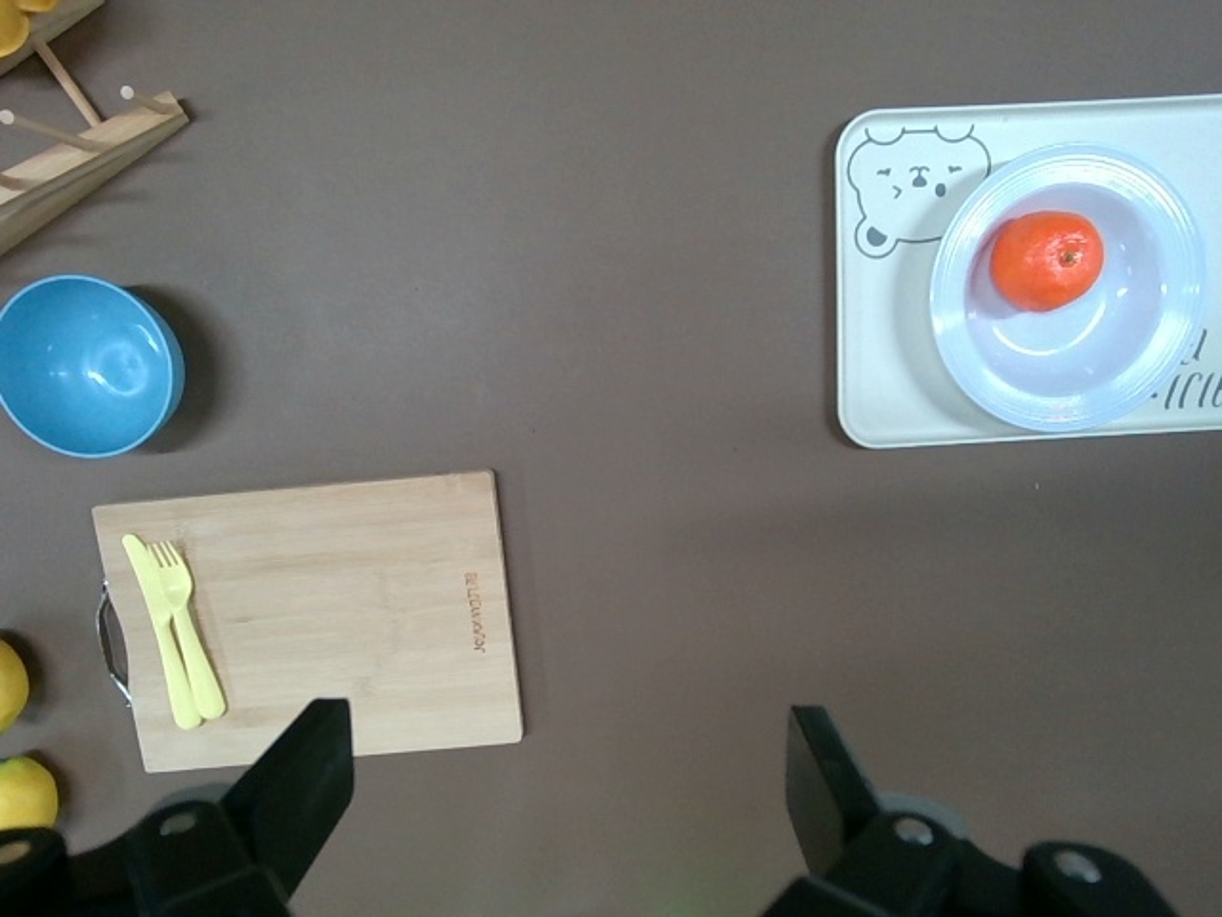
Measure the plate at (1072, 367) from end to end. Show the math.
Real size ≈ 22.4 cm
Edge pixels: (964, 392), (1169, 186)
Size in pixels = √((1169 - 964)² + (392 - 186)²) = 291 px
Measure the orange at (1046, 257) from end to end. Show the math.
Real size ≈ 7.4 cm
Edge pixels: (1046, 211), (1046, 310)
Size in pixels = 310 - 211 = 99 px
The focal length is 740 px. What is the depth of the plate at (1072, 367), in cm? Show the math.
Depth = focal length · real size / size in pixels = 740 · 22.4 / 291 = 57.0 cm
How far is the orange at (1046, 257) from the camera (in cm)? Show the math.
Depth = focal length · real size / size in pixels = 740 · 7.4 / 99 = 55.3 cm
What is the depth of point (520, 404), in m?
0.610
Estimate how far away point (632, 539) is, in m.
0.629
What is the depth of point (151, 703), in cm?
62.9
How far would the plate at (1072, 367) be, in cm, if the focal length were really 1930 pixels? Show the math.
Depth = focal length · real size / size in pixels = 1930 · 22.4 / 291 = 148.6 cm
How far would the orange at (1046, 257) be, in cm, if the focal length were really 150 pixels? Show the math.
Depth = focal length · real size / size in pixels = 150 · 7.4 / 99 = 11.2 cm
